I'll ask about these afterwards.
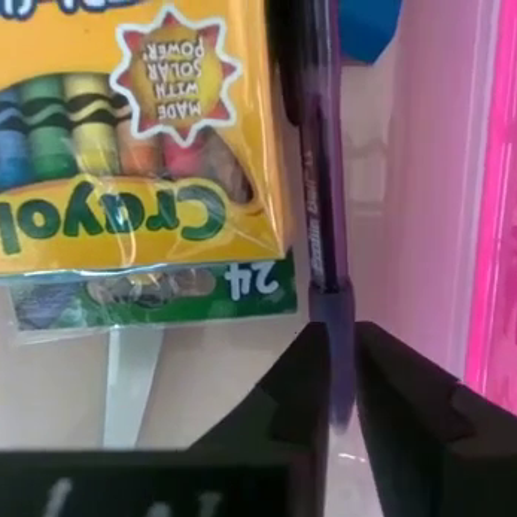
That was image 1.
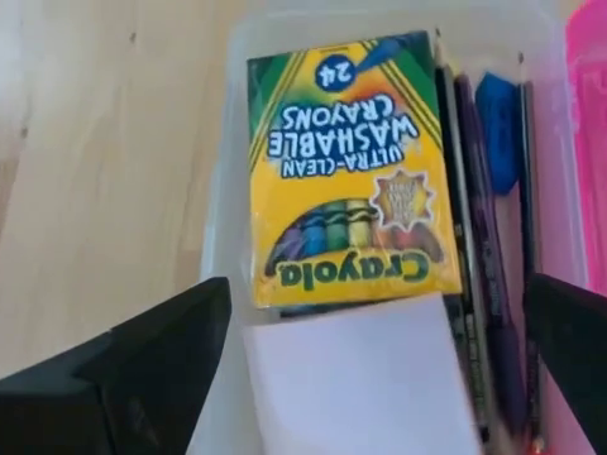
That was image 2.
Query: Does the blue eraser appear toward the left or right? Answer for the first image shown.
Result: Right
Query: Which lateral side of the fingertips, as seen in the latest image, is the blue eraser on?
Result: Right
